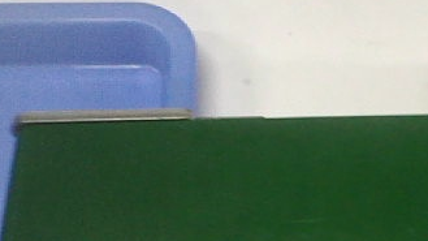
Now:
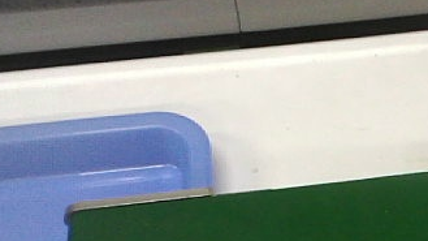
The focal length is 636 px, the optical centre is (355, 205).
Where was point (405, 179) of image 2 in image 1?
[419, 116]
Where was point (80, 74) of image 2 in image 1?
out of view
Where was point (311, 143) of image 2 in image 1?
[315, 56]
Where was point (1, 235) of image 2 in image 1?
out of view
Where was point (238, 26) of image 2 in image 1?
out of view
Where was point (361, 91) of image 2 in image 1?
out of view
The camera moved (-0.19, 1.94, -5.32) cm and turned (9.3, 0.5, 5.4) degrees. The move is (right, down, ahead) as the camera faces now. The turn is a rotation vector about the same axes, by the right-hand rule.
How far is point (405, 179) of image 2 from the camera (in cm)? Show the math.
Match in image 1: (419, 116)
Lens distortion: small
With the camera's turn undone = (419, 116) rotated by (-9.3, -0.5, -5.4) degrees = (409, 214)
Shift in y = 214 - 179 = 35 px
Pixels from centre = 214 - 205 = 9 px
Depth = (focal length * move down - pixels from centre * move ahead) / shift = (636 * 1.94 - 9 * (-5.32)) / 35 = (1233.84 - (-47.88)) / 35 = 1281.72 / 35 = 36.6 cm
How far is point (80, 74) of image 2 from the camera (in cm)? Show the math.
Match in image 1: out of view, so can't triangulate
Depth by eye ~ 48.3 cm
